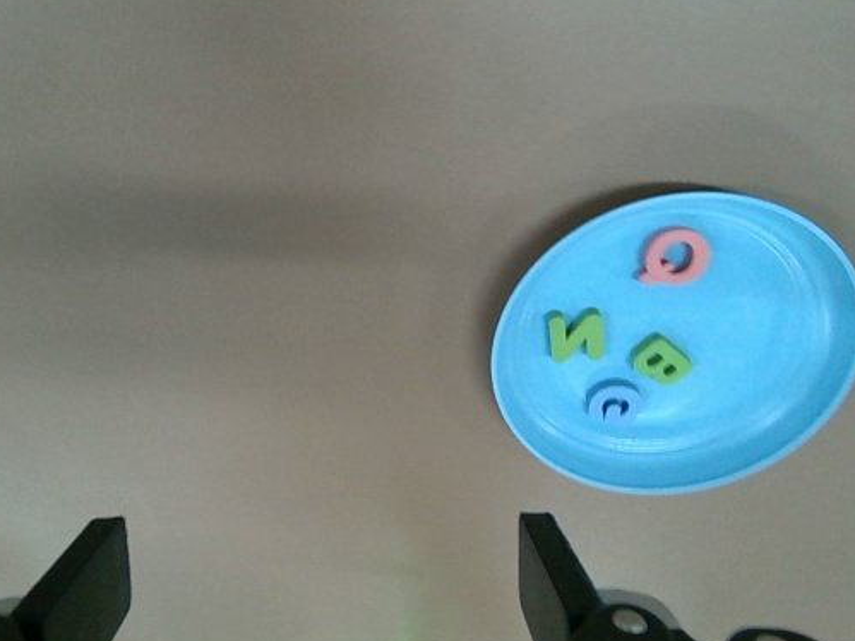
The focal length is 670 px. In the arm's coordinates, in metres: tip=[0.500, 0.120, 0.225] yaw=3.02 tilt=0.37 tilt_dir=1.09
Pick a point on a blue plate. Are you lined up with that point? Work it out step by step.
Blue plate: at (775, 333)
Where the gripper would land: (399, 203)
Offset right in the image: about 0.218 m
Offset up in the image: about -0.071 m
Image right, in the arm's axes = (cos(yaw), sin(yaw)) = (cos(3.02), sin(3.02)) = (-0.993, 0.121)
Image up, in the arm's axes = (-sin(yaw), cos(yaw)) = (-0.121, -0.993)
Move = offset right * image right + offset up * image up = 0.218 * (-0.993, 0.121) + (-0.071) * (-0.121, -0.993) = (-0.208, 0.097) m
Goal = tip + move = (0.500, 0.120) + (-0.208, 0.097) = (0.292, 0.217) m
Distance to move = sqrt((-0.208)^2 + 0.097^2) = 0.230 m
Lined up (within 0.02 m)? 0.230 >= 0.02, so no
